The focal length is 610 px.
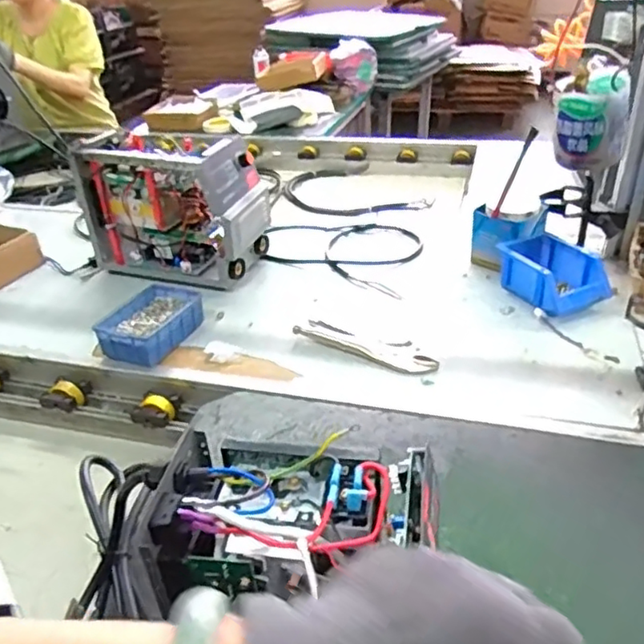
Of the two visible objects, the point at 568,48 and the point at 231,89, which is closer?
the point at 568,48

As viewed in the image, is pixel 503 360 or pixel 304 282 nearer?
pixel 503 360

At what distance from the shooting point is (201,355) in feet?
2.876

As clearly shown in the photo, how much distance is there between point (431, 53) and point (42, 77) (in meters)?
1.460

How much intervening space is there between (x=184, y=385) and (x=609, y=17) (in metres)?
1.259

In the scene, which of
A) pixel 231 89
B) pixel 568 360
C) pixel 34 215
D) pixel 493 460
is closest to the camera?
pixel 493 460

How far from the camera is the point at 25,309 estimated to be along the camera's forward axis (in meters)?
1.074

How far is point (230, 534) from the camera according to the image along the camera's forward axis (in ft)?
1.457

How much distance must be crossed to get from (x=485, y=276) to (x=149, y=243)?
1.932 feet

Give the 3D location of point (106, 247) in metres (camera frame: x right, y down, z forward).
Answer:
(-0.388, -0.135, 1.095)

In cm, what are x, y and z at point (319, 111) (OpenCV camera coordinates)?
(-0.9, -68.0, 196.4)

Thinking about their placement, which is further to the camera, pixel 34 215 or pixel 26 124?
pixel 26 124

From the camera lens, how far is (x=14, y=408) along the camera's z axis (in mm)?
900

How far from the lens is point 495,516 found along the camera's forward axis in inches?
24.33

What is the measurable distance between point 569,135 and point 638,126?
527 millimetres

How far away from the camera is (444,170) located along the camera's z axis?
169.6 cm

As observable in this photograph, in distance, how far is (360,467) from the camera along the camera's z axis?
461mm

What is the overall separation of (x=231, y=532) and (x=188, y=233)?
691 mm

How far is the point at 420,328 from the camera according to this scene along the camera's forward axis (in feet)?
2.964

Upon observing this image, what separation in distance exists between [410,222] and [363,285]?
0.410m

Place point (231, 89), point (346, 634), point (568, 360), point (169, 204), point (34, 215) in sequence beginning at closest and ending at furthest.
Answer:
point (346, 634) → point (568, 360) → point (169, 204) → point (34, 215) → point (231, 89)

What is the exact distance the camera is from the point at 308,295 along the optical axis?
100.7 cm

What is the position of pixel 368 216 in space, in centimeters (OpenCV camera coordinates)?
(11.1, -25.3, 146.1)
